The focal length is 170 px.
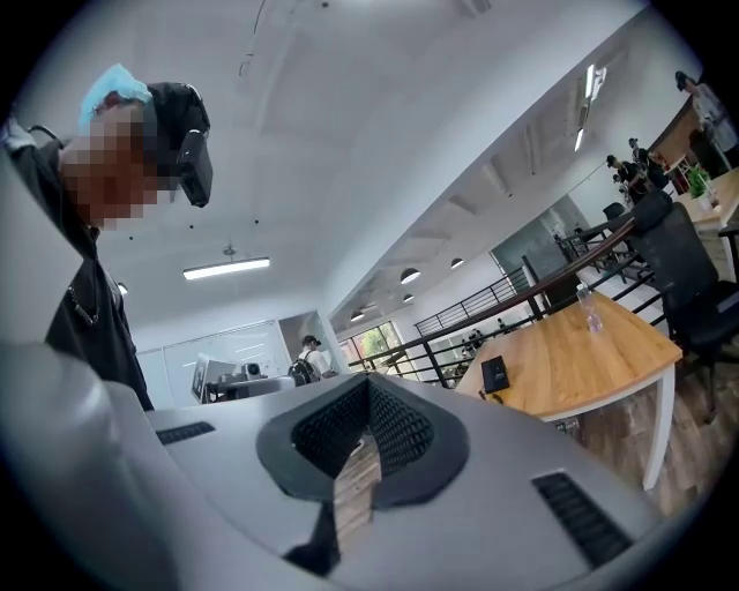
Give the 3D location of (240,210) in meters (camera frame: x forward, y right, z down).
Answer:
(2.170, -1.970, -1.235)

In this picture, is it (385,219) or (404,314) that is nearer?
(385,219)

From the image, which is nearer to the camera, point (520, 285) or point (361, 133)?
point (361, 133)

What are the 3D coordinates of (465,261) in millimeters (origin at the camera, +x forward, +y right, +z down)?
(6674, 3981, -1249)

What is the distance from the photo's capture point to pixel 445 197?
4.971ft

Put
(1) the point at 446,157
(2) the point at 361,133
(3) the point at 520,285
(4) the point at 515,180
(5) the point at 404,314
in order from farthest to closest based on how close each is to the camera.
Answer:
(5) the point at 404,314, (3) the point at 520,285, (4) the point at 515,180, (2) the point at 361,133, (1) the point at 446,157

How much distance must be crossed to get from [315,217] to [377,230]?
1.46m

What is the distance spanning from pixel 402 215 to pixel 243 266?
2166mm

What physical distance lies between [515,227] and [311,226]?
6539 mm

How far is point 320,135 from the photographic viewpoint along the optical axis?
5.968ft

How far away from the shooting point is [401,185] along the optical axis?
1.79 metres

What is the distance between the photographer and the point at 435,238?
5.96 meters

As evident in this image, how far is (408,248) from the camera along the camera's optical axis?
575.2cm

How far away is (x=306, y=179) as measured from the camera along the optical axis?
230.6 centimetres

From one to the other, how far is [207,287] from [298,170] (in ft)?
8.64

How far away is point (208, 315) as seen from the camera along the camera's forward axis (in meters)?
2.43

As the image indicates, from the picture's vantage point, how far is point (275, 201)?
92.94 inches
